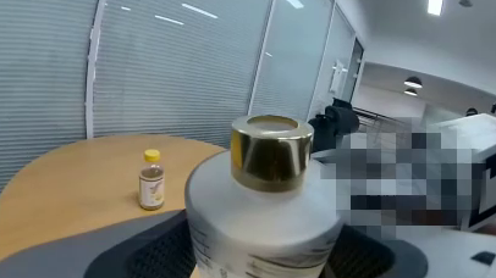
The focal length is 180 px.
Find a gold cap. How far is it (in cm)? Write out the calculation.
Location: (270, 150)
Endpoints: (230, 148), (309, 157)
Apparent size = sqrt((309 - 230)**2 + (157 - 148)**2) = 80 px
Real size ~ 2.5 cm
Depth = focal length * real size / apparent size = 180 * 2.5 / 80 = 5.6 cm
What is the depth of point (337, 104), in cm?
240.1
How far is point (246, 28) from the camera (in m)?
1.248
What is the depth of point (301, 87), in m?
2.015
